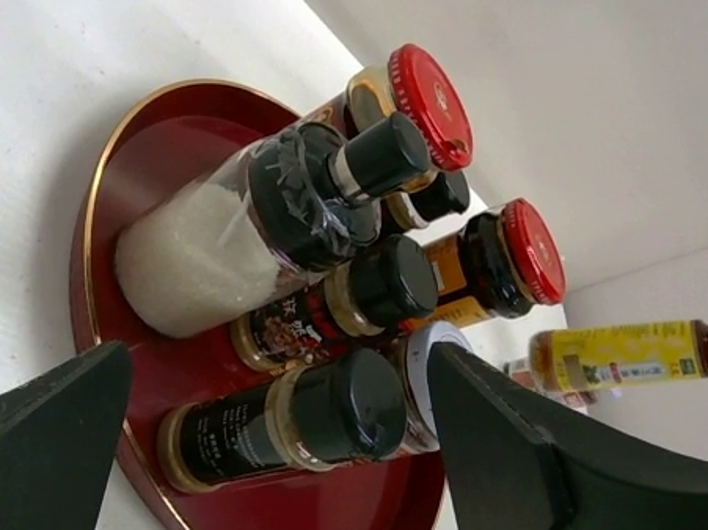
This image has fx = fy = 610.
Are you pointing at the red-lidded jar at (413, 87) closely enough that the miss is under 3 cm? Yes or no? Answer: No
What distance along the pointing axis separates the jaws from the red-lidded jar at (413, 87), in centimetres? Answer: Approx. 16.2 cm
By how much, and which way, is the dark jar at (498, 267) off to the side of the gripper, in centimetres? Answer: Right: 11.6 cm
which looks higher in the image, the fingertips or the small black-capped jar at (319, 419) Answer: The fingertips
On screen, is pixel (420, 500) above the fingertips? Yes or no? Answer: No
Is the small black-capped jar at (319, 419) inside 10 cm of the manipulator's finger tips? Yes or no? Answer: Yes
